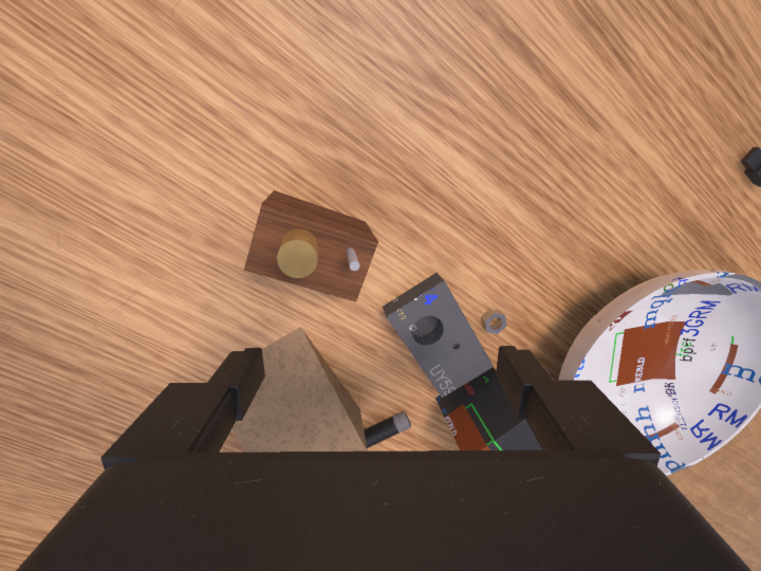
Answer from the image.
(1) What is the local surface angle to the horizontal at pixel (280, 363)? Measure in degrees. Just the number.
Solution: 28
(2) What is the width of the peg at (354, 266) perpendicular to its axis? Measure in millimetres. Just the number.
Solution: 5
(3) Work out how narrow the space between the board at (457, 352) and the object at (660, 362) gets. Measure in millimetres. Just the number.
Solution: 47
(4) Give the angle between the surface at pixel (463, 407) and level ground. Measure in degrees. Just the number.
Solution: 90
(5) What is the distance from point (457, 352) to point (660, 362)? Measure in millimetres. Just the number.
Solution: 198
